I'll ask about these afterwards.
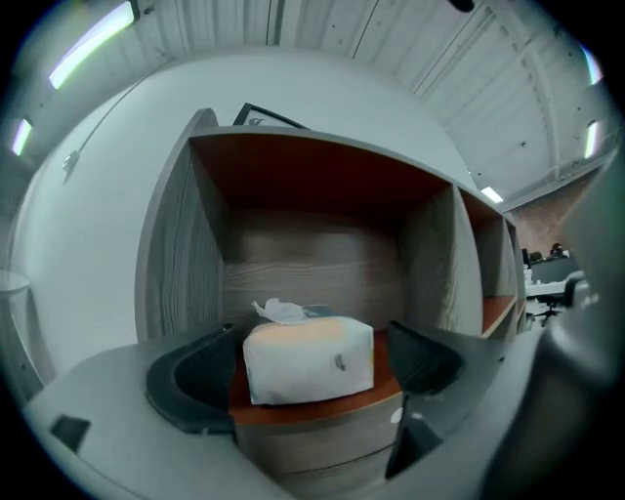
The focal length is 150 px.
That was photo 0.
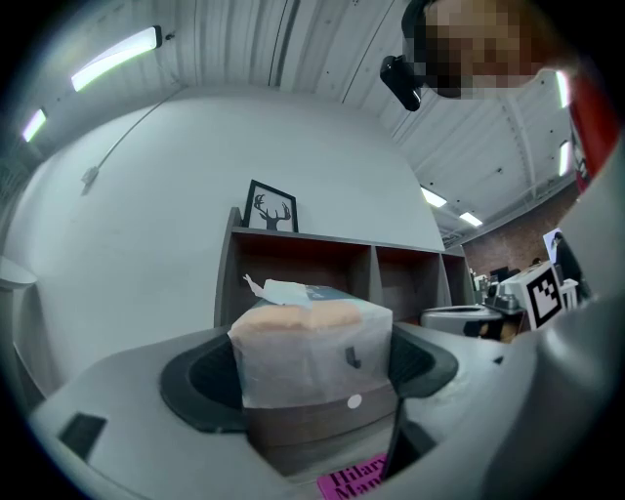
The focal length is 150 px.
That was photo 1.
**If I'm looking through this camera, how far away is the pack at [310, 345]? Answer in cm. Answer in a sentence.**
The camera sees the pack at [310, 345] at a depth of 7.9 cm.

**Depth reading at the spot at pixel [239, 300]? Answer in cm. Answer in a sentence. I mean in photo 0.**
The camera sees the spot at pixel [239, 300] at a depth of 18.1 cm.

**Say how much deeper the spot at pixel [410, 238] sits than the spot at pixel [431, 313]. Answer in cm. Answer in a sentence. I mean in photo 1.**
The spot at pixel [410, 238] sits deeper in the scene than the spot at pixel [431, 313], by 43.9 cm.

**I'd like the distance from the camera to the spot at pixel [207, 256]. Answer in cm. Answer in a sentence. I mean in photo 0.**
The distance between the lens and the spot at pixel [207, 256] is 14.2 cm.

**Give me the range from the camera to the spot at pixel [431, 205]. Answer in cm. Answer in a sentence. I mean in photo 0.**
The spot at pixel [431, 205] has a depth from the camera of 18.1 cm.

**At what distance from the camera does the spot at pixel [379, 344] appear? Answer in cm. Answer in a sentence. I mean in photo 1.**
The distance from the camera to the spot at pixel [379, 344] is 8.7 cm.

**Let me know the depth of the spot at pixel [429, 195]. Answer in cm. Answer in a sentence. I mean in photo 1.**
Looking through the camera, the spot at pixel [429, 195] is about 182.0 cm away.

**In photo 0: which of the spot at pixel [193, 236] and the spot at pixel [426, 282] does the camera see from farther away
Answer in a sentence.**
Seen from the camera, of the spot at pixel [193, 236] and the spot at pixel [426, 282] the further one is the spot at pixel [426, 282].

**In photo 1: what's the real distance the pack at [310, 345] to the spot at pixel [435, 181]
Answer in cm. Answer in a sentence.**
The distance of the pack at [310, 345] from the spot at pixel [435, 181] is about 313.1 cm.

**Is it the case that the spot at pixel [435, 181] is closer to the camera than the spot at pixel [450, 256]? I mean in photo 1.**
No

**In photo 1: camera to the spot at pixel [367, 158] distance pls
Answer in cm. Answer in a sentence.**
From the lens, the spot at pixel [367, 158] is about 73.6 cm away.

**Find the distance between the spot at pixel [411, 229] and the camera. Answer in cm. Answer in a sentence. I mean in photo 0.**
The spot at pixel [411, 229] has a depth from the camera of 22.2 cm.

